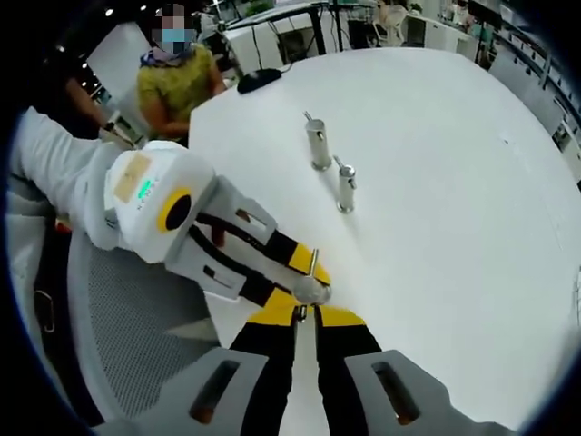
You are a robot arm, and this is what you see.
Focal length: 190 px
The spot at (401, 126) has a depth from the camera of 23.5 cm.
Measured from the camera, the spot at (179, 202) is 8.4 cm away.
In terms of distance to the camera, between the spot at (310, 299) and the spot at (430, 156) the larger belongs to the spot at (430, 156).
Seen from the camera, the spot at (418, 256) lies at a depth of 16.5 cm.
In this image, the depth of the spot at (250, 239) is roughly 14.8 cm.
